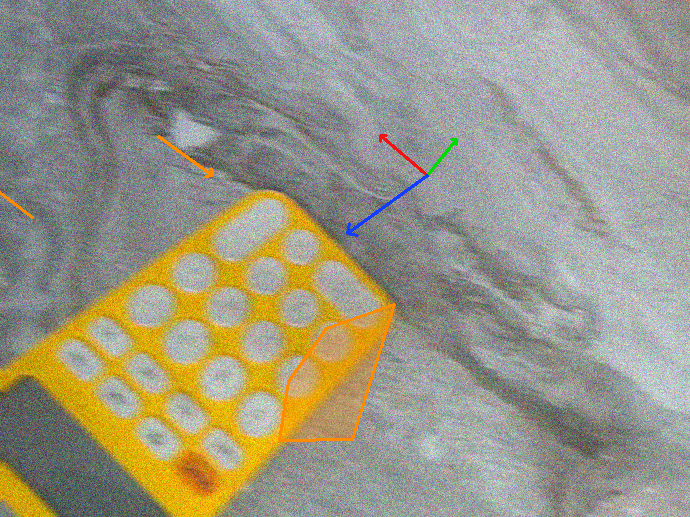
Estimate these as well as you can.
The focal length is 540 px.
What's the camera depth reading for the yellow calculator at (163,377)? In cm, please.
23.1 cm
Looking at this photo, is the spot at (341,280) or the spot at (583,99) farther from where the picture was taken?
the spot at (583,99)
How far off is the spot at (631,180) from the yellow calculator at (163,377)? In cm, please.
26.9 cm
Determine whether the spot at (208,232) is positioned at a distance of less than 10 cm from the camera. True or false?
false
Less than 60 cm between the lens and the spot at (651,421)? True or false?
true
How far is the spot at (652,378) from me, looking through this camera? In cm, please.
26.2 cm
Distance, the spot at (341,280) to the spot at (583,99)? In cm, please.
19.9 cm
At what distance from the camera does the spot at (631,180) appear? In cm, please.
30.6 cm
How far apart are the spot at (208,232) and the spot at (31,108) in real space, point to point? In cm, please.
9.5 cm
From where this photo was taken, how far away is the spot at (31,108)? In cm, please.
28.2 cm
